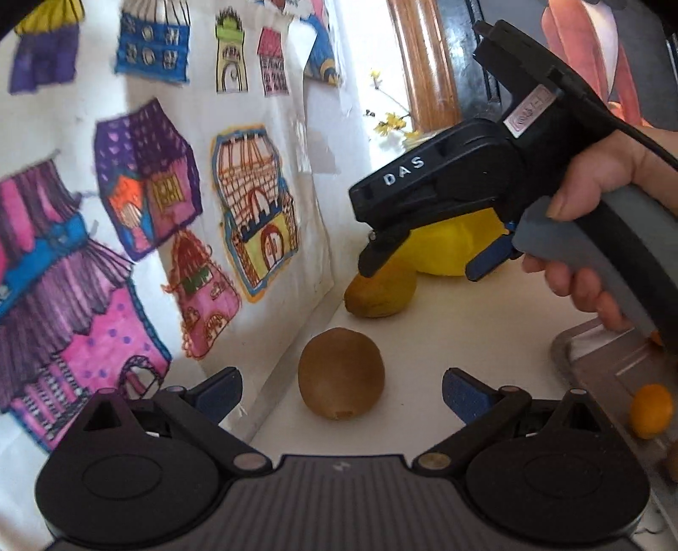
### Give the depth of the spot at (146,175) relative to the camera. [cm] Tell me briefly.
Roughly 11.0 centimetres.

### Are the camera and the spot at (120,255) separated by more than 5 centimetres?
Yes.

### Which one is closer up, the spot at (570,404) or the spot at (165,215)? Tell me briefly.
Going with the spot at (570,404).

